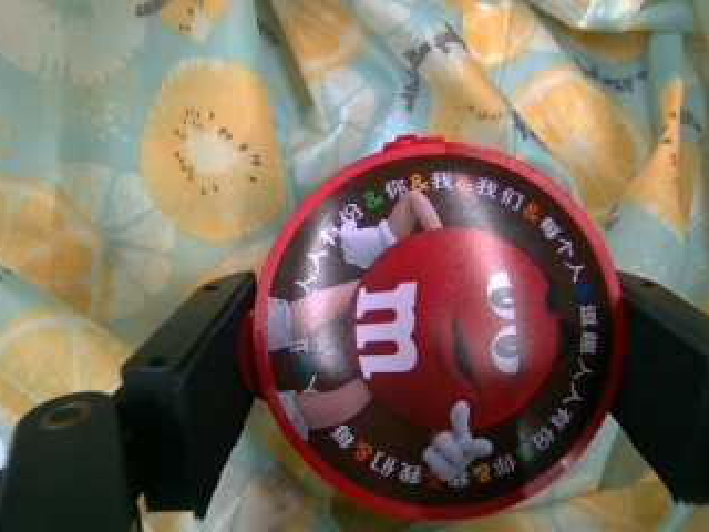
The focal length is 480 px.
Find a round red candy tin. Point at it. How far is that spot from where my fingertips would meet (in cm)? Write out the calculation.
Where the fingertips would meet: at (420, 293), depth ≈ 11.2 cm
Round red candy tin: at (439, 318), depth ≈ 7.8 cm
Ahead = object depth - fingertip depth = 7.8 - 11.2 = -3.4 cm
Right of the fingertips ≈ 0.0 cm
Down from the fingertips ≈ 0.2 cm
Total distance = √(ahead² + right² + down²) = √((-3.4)² + 0.0² + 0.2²) = 3.4 cm
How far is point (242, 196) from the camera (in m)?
0.130
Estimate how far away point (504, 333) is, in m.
0.078
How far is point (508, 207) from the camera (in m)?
0.079
